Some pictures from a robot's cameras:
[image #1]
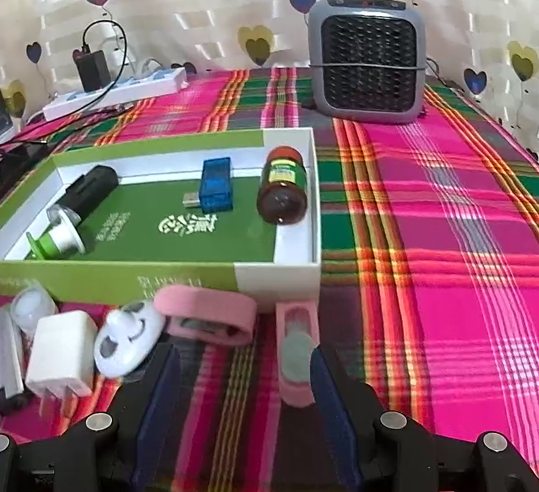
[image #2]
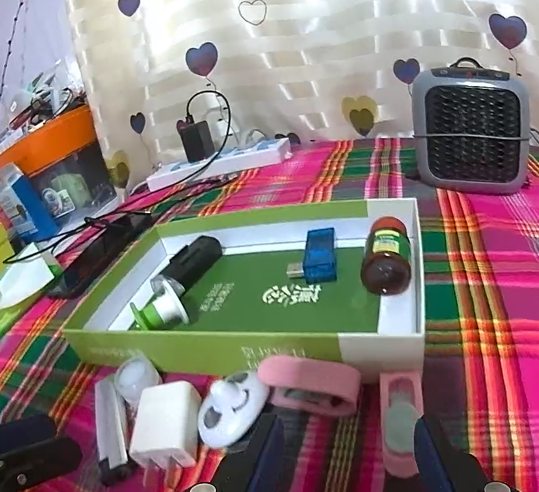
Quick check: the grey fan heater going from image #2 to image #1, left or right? left
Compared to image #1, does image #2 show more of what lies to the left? yes
